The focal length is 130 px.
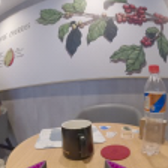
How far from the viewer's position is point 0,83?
1.753 metres

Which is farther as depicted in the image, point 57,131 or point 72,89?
point 72,89

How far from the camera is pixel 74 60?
4.718ft

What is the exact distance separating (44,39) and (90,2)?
740 mm

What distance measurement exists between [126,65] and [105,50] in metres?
0.265

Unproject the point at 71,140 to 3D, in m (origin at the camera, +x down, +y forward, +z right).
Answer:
(0.148, 0.325, -0.033)

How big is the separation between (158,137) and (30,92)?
1.632 metres

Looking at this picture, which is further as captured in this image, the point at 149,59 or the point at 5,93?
the point at 5,93

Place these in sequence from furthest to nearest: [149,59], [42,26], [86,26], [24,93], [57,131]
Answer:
[24,93]
[42,26]
[86,26]
[149,59]
[57,131]

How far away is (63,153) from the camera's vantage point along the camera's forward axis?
34.9 centimetres

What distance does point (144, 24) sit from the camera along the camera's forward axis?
4.041ft

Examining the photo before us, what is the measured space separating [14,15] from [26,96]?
1.331 meters

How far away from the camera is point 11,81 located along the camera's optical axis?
169.0cm

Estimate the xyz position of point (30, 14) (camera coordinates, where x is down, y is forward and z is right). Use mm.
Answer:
(-1043, 1559, -708)

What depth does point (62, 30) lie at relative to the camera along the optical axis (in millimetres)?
1452

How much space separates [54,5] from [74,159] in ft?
5.722

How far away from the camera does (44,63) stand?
1.533 meters

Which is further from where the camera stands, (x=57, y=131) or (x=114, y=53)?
(x=114, y=53)

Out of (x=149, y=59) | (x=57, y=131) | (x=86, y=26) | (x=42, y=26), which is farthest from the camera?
(x=42, y=26)

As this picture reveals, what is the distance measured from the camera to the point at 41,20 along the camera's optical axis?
4.980ft

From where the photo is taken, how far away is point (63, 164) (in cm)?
30.5

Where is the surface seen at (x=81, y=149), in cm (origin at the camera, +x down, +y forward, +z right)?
(16.9, 31.4, -0.4)

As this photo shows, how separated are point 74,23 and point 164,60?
3.491 ft
